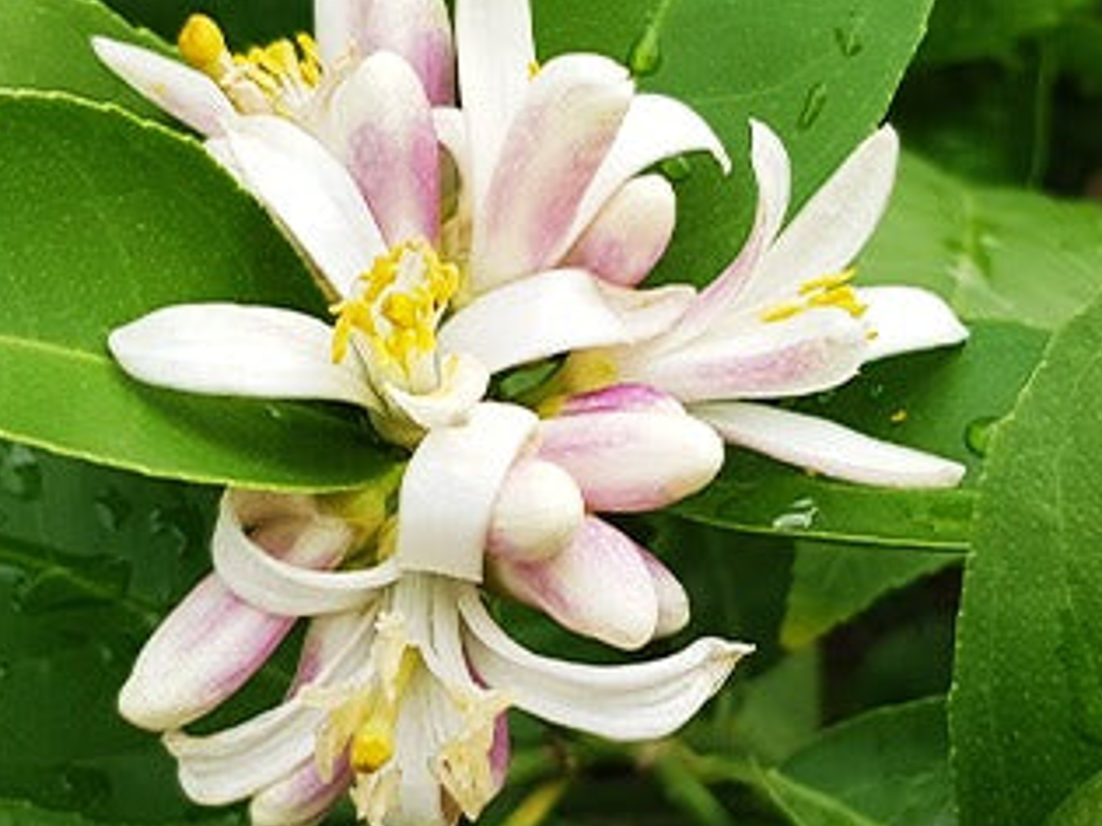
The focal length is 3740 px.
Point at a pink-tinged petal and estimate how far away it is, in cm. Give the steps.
Location: (599, 684)
Endpoints: (470, 663), (711, 694)
Span in pixels = sqrt((711 - 470)**2 + (694 - 663)**2) = 243 px
Physical span ~ 2.1 cm
Distance from the camera = focal length * physical span / span in pixels = 3740 * 2.1 / 243 = 32.3 cm
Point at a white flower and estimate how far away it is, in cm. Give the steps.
Location: (795, 327)
Endpoints: (736, 442), (890, 131)
Span in pixels = sqrt((890 - 736)**2 + (442 - 131)**2) = 347 px
Physical span ~ 3.2 cm
Distance from the camera = focal length * physical span / span in pixels = 3740 * 3.2 / 347 = 34.5 cm
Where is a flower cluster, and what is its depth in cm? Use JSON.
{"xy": [481, 390], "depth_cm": 31.9}
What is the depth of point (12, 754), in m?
0.358
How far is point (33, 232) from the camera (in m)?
0.313
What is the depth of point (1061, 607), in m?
0.331
